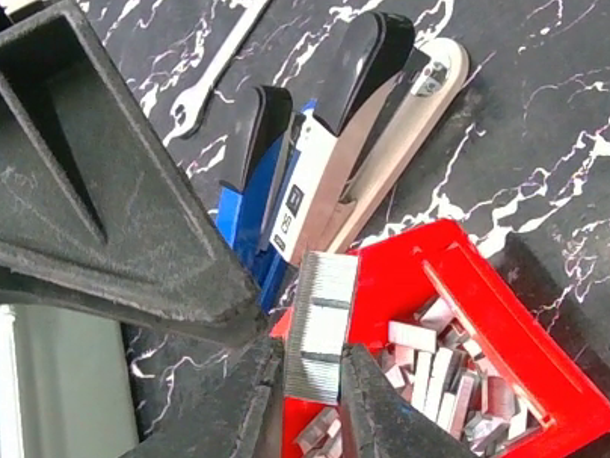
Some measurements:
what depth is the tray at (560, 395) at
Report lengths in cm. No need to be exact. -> The camera is separated from the tray at (560, 395) by 25 centimetres.
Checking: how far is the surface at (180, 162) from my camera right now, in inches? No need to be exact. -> Seen from the camera, the surface at (180, 162) lies at a depth of 21 inches.
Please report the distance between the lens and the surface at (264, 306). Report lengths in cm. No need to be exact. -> In this image, the depth of the surface at (264, 306) is roughly 43 centimetres.
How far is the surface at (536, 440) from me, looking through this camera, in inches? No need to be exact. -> The surface at (536, 440) has a depth from the camera of 9 inches.
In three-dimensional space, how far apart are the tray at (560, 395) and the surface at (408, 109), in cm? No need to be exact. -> The Euclidean distance from the tray at (560, 395) to the surface at (408, 109) measures 18 centimetres.
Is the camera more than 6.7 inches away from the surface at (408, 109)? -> yes
